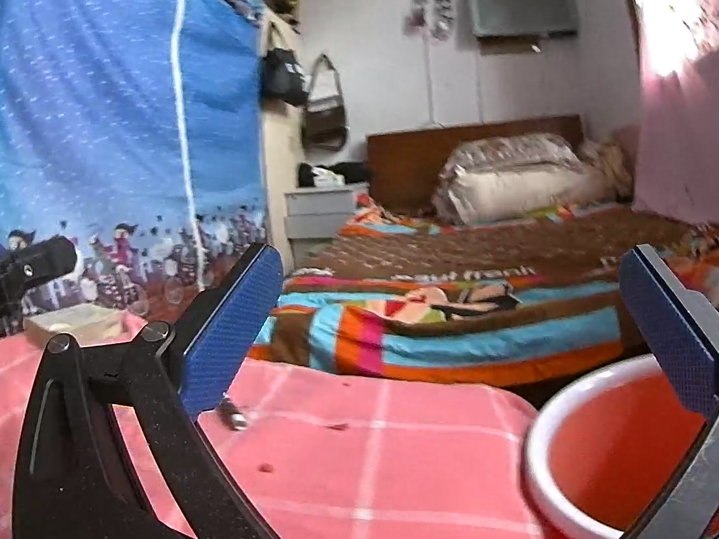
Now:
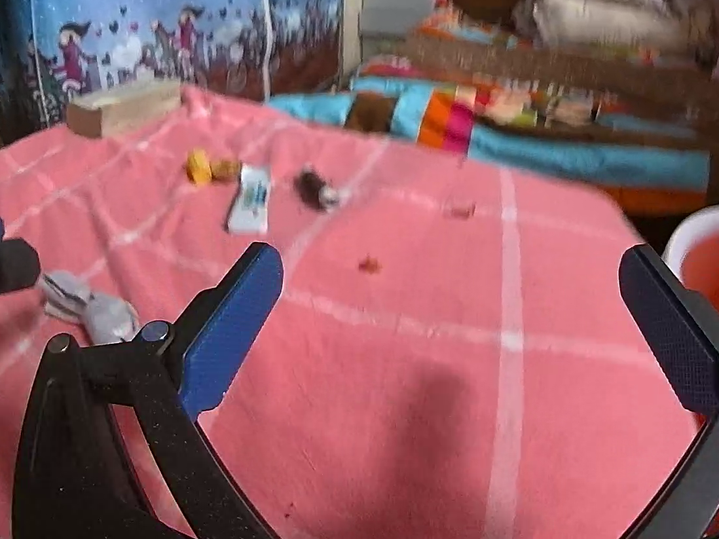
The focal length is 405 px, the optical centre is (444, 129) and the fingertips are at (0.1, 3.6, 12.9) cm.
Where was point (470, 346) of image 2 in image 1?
[332, 519]
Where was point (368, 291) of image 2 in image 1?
[263, 485]
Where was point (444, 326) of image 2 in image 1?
[316, 506]
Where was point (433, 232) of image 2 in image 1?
[315, 443]
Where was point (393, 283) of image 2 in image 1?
[282, 479]
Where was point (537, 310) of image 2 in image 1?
[385, 496]
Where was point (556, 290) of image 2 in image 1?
[407, 480]
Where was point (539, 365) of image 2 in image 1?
[383, 529]
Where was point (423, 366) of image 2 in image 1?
[299, 529]
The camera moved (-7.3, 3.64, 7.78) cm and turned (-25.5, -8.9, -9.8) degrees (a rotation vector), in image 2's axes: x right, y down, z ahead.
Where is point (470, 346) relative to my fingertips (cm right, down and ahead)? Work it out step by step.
In image 1: (332, 519)
Lens distortion: too large to triangulate
Depth by eye: about 14.6 cm
Right of the camera: about 1.0 cm
Down from the camera: about 8.8 cm
From the fingertips = (right, down, depth) - fingertips = (1.0, 8.8, 14.6) - (0.1, 3.6, 12.9) = (0.9, 5.2, 1.7) cm
Between the fingers? no
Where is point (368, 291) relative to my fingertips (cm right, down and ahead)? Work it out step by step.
In image 1: (263, 485)
Lens distortion: too large to triangulate
Depth by eye: about 16.8 cm
Right of the camera: about -3.4 cm
Down from the camera: about 7.2 cm
From the fingertips = (right, down, depth) - fingertips = (-3.4, 7.2, 16.8) - (0.1, 3.6, 12.9) = (-3.5, 3.6, 3.9) cm
Between the fingers? no
